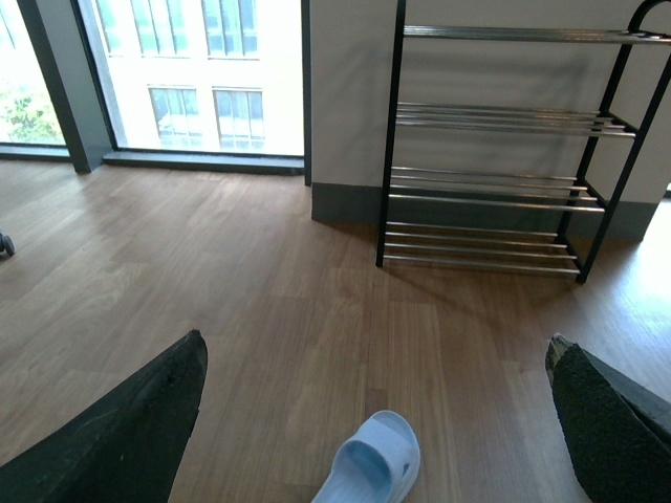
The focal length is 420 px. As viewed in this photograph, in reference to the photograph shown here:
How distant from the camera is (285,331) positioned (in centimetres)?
82.9

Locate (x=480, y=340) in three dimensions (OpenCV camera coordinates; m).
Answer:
(0.278, 0.159, 0.802)

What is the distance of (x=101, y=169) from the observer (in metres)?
1.75

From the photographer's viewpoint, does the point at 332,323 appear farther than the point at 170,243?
No

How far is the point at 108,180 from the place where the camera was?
161.9 cm

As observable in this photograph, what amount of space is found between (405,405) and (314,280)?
15.35 inches

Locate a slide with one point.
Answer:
(369, 467)

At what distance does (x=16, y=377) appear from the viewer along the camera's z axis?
73.5 cm

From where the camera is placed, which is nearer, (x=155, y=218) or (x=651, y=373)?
(x=651, y=373)

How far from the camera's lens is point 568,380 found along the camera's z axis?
0.09 metres

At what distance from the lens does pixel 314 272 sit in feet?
3.31

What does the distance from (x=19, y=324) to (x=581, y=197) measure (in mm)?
1339

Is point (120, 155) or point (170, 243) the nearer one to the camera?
point (170, 243)

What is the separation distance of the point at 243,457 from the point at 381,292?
45.4 centimetres

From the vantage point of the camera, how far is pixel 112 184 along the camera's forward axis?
1.57 meters

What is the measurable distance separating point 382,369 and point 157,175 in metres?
1.32

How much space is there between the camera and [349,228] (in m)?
1.22

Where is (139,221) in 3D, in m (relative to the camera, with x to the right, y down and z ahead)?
(-0.606, -0.110, 1.290)
